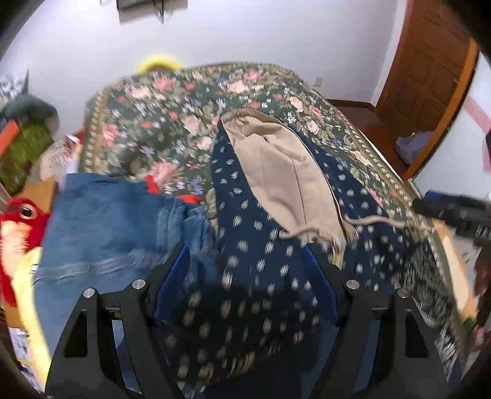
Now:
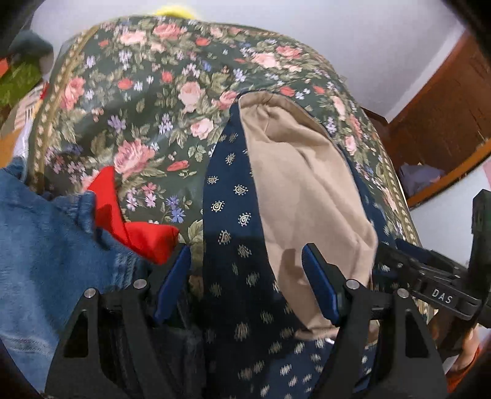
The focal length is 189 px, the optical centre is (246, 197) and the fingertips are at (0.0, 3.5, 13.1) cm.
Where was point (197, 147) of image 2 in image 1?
[203, 155]
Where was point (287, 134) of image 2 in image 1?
[257, 130]
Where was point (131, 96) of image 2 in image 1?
[153, 132]
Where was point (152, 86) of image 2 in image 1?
[165, 123]
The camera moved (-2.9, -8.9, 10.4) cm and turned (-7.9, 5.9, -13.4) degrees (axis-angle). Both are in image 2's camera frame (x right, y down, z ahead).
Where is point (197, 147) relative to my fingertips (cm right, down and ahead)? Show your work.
Same point in image 1: (203, 155)
Lens distortion: small
Without the rotation = (203, 155) rotated by (7.9, -5.9, 13.4) degrees = (195, 113)
Shift in y = 113 - 147 = -34 px
Pixels from centre = 113 - 197 = -84 px
Depth = (focal length × move down - pixels from centre × move ahead) / shift = (189 × (-8.9) - (-84) × 10.4) / (-34) = (-1682.1 - (-873.6)) / (-34) = -808.5 / (-34) = 23.8 cm
Right of the camera ≈ -6.4 cm
Down from the camera ≈ -6.6 cm
From the fingertips = (right, down, depth) - fingertips = (-6.4, -6.6, 23.8) - (0.0, 3.5, 13.1) = (-6.4, -10.1, 10.7) cm
Between the fingers? no
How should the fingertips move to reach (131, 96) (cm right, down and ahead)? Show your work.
Same point in image 1: (153, 132)
Lens distortion: too large to triangulate
Depth ≈ 19.4 cm
Right of the camera ≈ -15.6 cm
Down from the camera ≈ -13.8 cm
From the fingertips = (right, down, depth) - fingertips = (-15.6, -13.8, 19.4) - (0.0, 3.5, 13.1) = (-15.6, -17.3, 6.3) cm
Between the fingers? no
